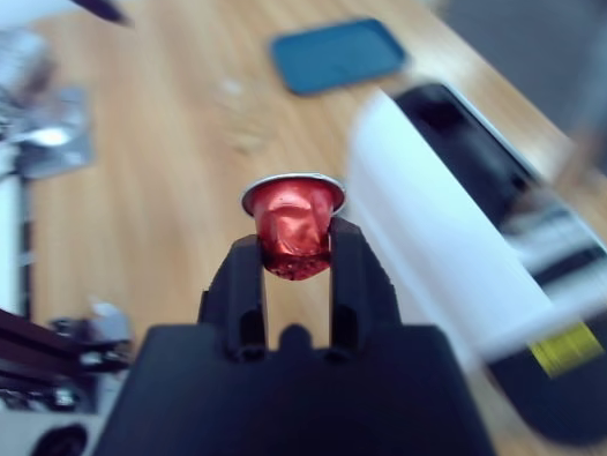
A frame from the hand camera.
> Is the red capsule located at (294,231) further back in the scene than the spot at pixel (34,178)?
No
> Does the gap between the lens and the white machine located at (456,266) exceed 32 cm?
No
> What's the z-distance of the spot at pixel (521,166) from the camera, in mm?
About 233 mm
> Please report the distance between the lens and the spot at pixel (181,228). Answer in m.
About 0.461 m
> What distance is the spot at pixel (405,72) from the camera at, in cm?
About 62.5 cm
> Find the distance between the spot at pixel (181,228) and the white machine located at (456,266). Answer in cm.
About 35.6 cm
